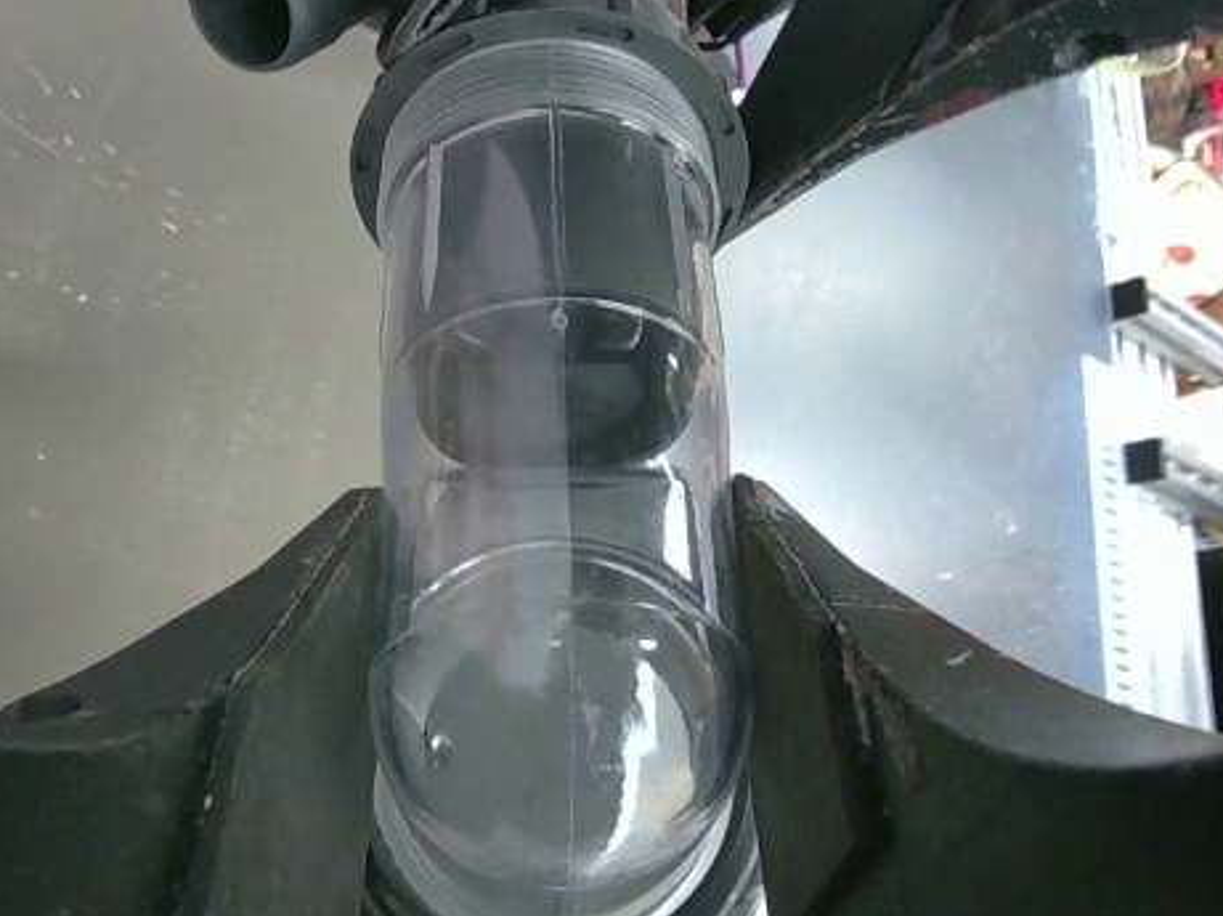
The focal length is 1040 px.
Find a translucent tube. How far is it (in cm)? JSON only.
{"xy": [558, 678], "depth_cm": 11.0}
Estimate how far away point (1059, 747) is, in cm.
6.0
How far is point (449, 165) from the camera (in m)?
0.154
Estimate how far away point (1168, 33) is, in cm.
13.5
